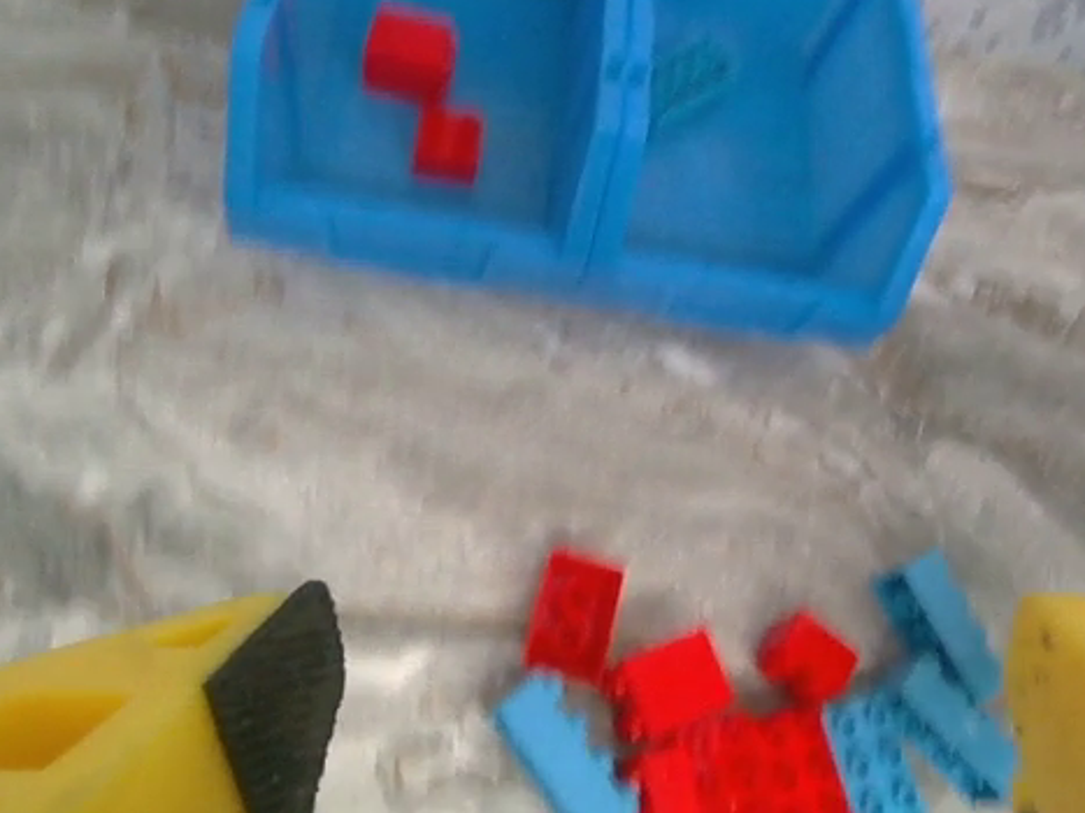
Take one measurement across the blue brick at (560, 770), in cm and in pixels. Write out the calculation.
Real size: about 2.3 cm
Edge pixels: (538, 786), (594, 749)
Apparent size = sqrt((594 - 538)^2 + (786 - 749)^2) = 67 px
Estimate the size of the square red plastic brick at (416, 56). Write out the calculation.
Real size: about 4.4 cm
Edge pixels: (365, 45), (453, 65)
Apparent size = sqrt((453 - 365)^2 + (65 - 45)^2) = 90 px
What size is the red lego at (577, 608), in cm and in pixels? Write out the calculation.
Real size: about 4.6 cm
Edge pixels: (560, 671), (591, 557)
Apparent size = sqrt((591 - 560)^2 + (671 - 557)^2) = 118 px
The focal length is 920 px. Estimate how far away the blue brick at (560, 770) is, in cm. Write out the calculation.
Distance from the camera = focal length * real size / apparent size = 920 * 2.3 / 67 = 31.6 cm
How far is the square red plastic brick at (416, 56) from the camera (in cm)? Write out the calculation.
Distance from the camera = focal length * real size / apparent size = 920 * 4.4 / 90 = 45.0 cm
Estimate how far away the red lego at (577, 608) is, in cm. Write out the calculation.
Distance from the camera = focal length * real size / apparent size = 920 * 4.6 / 118 = 35.9 cm
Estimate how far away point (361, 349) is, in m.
0.416
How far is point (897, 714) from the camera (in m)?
0.381
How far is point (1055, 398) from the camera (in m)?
0.516
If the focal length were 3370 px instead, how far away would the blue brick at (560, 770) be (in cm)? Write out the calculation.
Distance from the camera = focal length * real size / apparent size = 3370 * 2.3 / 67 = 115.7 cm
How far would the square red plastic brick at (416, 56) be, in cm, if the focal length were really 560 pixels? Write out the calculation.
Distance from the camera = focal length * real size / apparent size = 560 * 4.4 / 90 = 27.4 cm
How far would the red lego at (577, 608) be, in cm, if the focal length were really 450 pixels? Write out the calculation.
Distance from the camera = focal length * real size / apparent size = 450 * 4.6 / 118 = 17.5 cm
